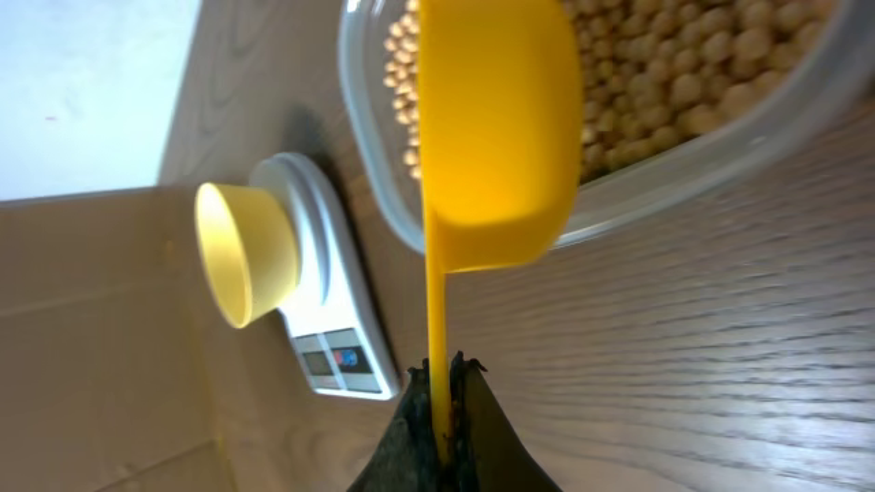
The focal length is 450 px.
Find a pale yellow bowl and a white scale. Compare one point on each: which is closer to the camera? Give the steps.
Pale yellow bowl: at (248, 245), depth: about 31.5 cm
White scale: at (332, 327), depth: about 36.9 cm
Depths: 31.5 < 36.9
Closer: pale yellow bowl
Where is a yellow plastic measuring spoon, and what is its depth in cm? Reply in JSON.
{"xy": [499, 69], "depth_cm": 9.3}
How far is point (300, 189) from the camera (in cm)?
34.0
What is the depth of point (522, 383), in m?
0.245
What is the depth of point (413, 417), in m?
0.070
